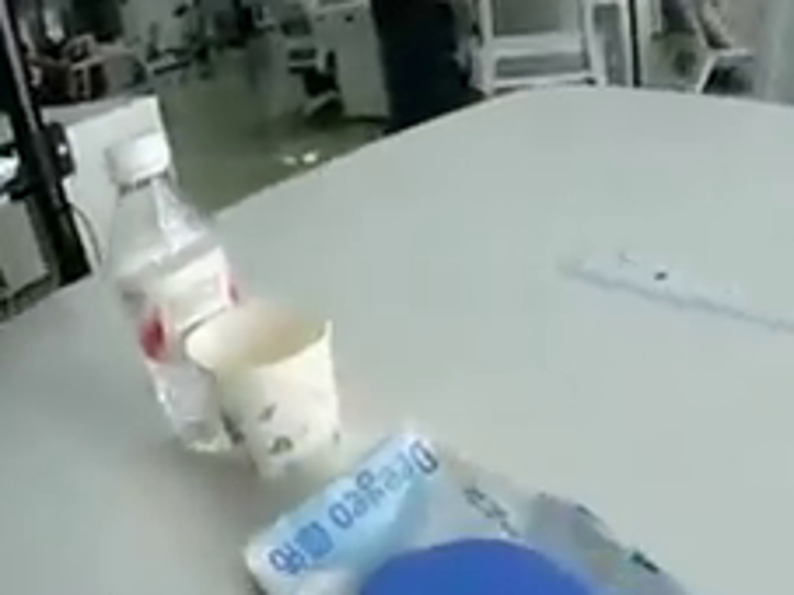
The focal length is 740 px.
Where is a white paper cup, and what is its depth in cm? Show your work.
Position in the image: (243, 337)
Endpoints: (222, 408), (331, 351)
Apparent span = √((331 - 222)² + (408 - 351)²) = 123 px
Actual span ≈ 5.6 cm
Distance = focal length · actual span / apparent span = 740 · 5.6 / 123 = 33.7 cm
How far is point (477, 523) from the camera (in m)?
0.309
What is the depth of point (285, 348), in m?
0.365
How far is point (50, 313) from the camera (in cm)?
62.7
